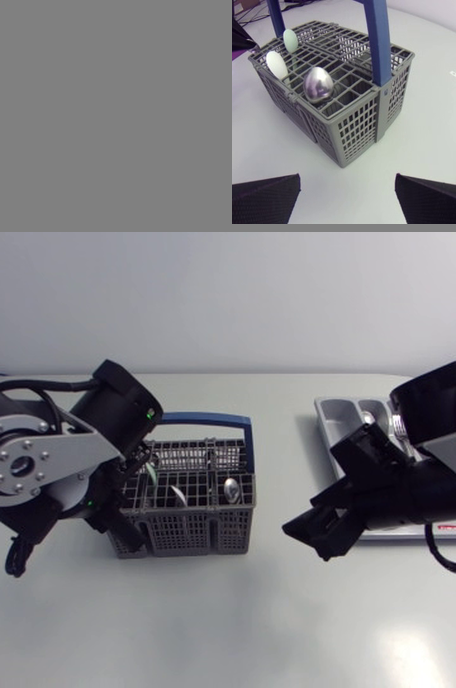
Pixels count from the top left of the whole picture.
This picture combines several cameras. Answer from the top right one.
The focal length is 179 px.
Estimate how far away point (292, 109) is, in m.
0.239
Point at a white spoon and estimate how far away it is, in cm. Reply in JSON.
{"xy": [276, 63], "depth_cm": 18.0}
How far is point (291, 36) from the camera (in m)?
0.212
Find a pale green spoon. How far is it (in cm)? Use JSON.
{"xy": [290, 36], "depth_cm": 21.2}
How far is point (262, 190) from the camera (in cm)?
6.4
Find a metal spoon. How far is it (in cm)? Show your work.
Position in the image: (318, 82)
Opposite edges: (303, 90), (331, 77)
Apparent span = √((331 - 303)² + (90 - 77)²) = 31 px
Actual span ≈ 2.7 cm
Distance from the camera = focal length · actual span / apparent span = 179 · 2.7 / 31 = 15.6 cm
